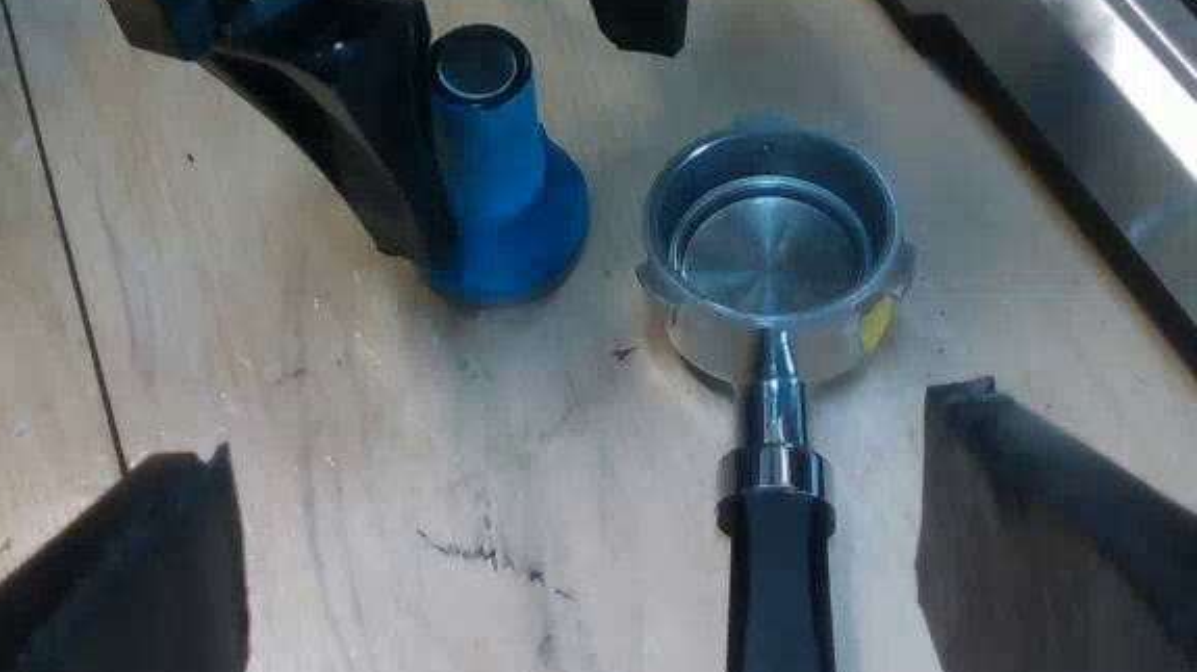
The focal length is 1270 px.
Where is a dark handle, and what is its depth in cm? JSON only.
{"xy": [783, 656], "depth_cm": 25.8}
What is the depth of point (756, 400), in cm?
29.4
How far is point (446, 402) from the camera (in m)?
0.316
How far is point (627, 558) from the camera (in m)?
0.295
